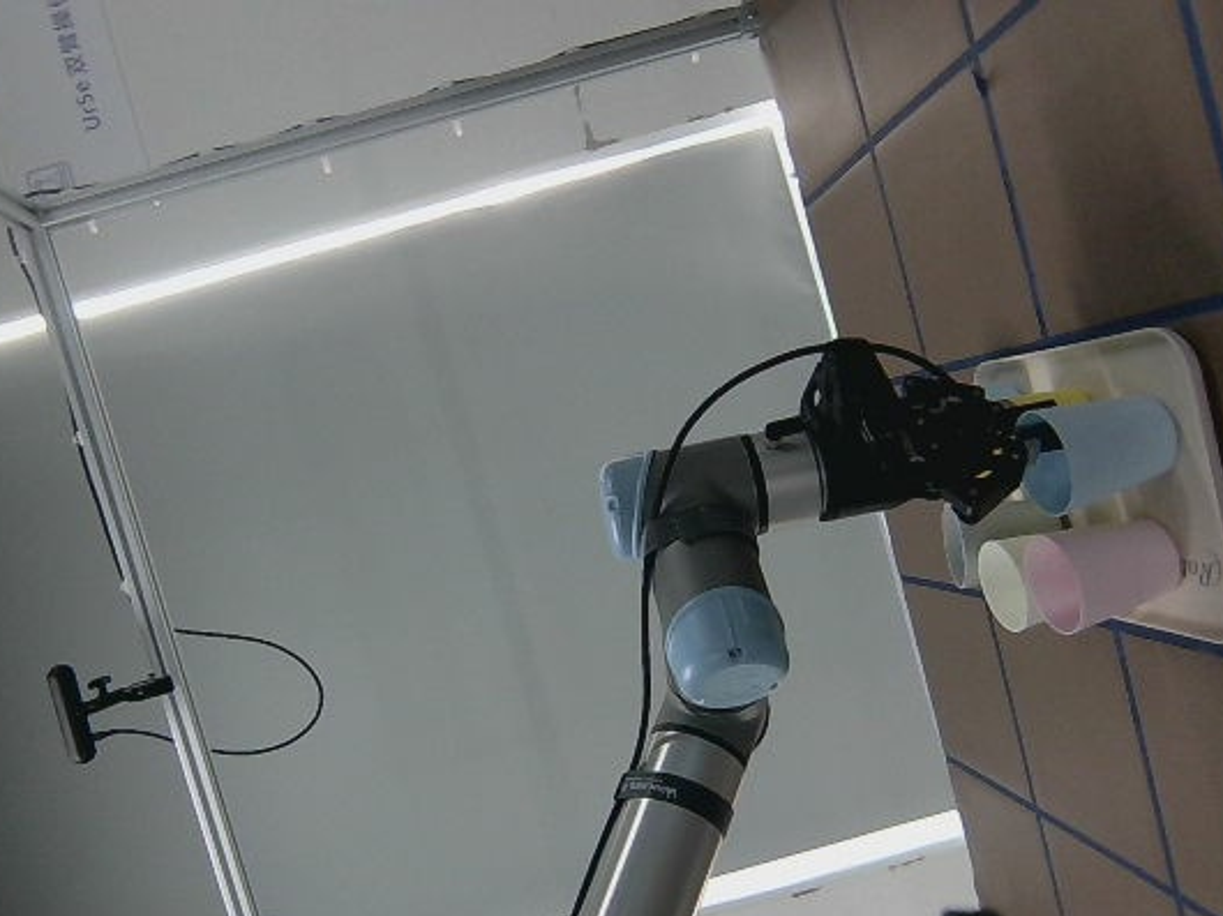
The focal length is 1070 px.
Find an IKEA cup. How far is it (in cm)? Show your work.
Location: (1090, 575)
Edges: (1095, 528), (1111, 616)
Size in pixels = √((1111 − 1095)² + (616 − 528)²) = 89 px
True size ≈ 6.5 cm
Distance = focal length × true size ÷ size in pixels = 1070 × 6.5 ÷ 89 = 78.1 cm
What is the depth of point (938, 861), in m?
2.534
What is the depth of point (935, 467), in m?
0.725
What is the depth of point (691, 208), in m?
2.508
